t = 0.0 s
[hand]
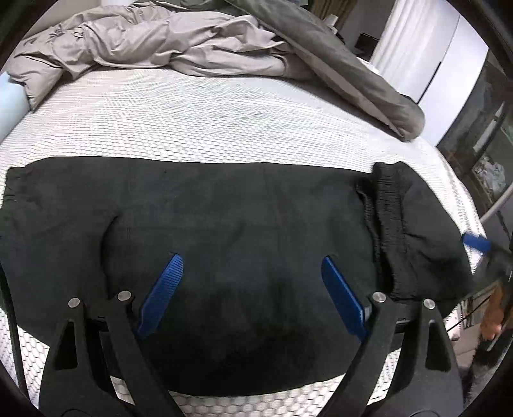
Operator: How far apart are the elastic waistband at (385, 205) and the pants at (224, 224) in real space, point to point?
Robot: 24cm.
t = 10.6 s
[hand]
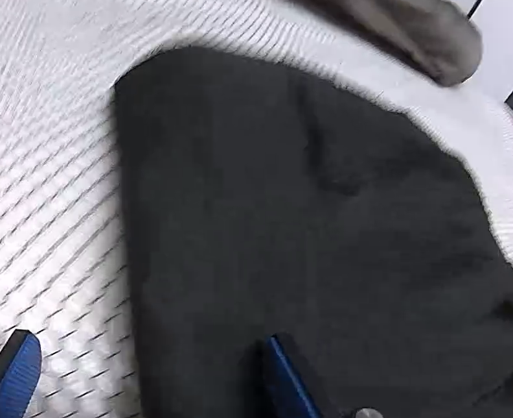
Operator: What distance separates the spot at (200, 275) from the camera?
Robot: 14cm.
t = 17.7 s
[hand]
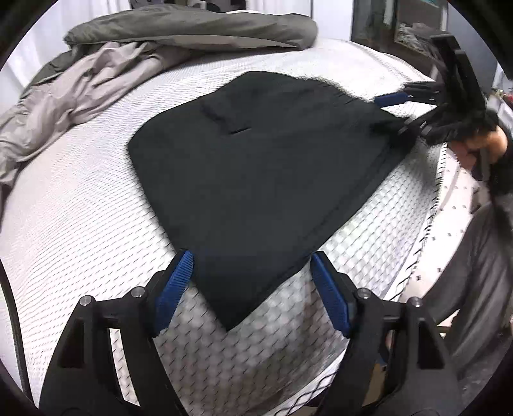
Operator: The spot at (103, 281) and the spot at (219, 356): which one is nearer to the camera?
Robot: The spot at (219, 356).
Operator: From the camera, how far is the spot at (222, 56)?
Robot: 63cm.
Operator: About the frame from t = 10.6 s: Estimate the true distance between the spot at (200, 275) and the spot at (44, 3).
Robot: 34cm.
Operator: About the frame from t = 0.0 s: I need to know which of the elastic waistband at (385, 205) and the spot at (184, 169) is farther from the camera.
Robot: The elastic waistband at (385, 205).
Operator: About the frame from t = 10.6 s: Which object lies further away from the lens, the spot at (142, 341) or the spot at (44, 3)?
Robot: The spot at (44, 3).
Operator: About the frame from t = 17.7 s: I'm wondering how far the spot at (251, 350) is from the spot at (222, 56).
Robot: 87cm.
